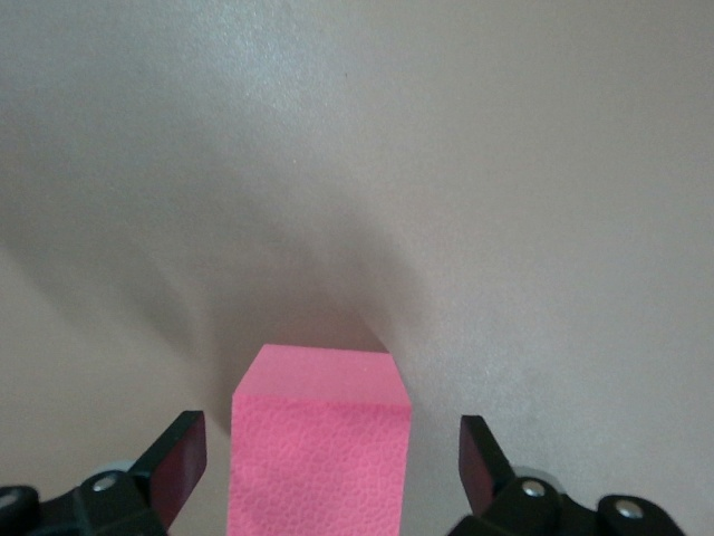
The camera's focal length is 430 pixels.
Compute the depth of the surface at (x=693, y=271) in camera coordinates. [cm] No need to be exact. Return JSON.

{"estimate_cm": 21}

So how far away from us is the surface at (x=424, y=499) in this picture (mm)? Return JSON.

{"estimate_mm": 213}

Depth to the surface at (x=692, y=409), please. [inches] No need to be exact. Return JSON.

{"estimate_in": 8}

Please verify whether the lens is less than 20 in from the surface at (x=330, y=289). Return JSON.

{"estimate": true}

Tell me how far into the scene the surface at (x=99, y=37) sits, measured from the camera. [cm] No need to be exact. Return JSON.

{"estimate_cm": 18}

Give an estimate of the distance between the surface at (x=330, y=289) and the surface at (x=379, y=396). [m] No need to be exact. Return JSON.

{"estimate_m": 0.07}

